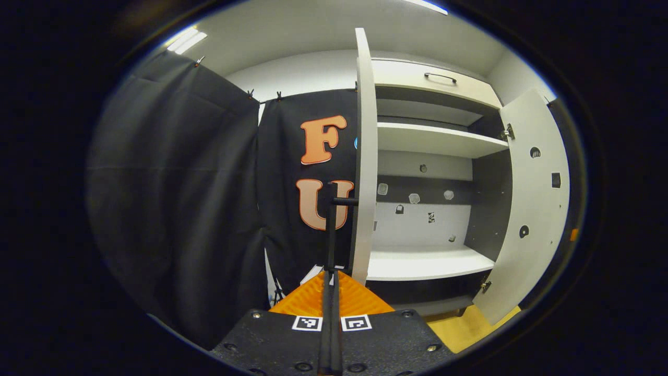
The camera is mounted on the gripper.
Comparing the white shoe cabinet at pixel (x=425, y=263) with point (x=296, y=118), the object at greater depth is point (x=296, y=118).
From the lens, point (x=251, y=292) is about 777mm away.
Point (x=209, y=150) is at a depth of 601mm.
The Euclidean distance from the white shoe cabinet at pixel (x=425, y=263) to point (x=475, y=216) measures 332mm.
